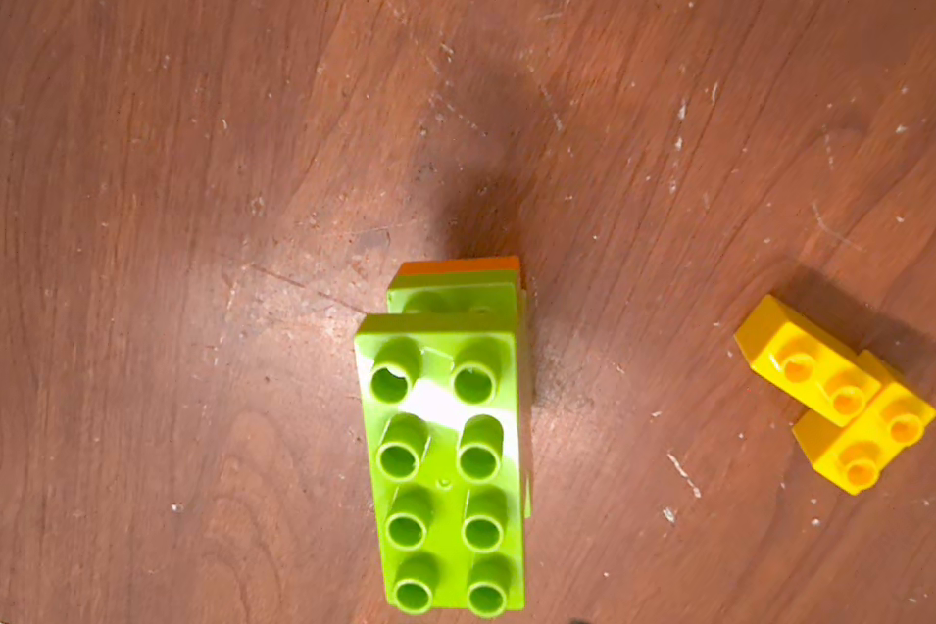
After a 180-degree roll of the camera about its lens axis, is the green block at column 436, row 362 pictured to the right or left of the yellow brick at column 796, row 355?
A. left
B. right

B. right

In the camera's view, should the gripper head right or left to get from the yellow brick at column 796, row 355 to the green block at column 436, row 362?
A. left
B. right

A. left

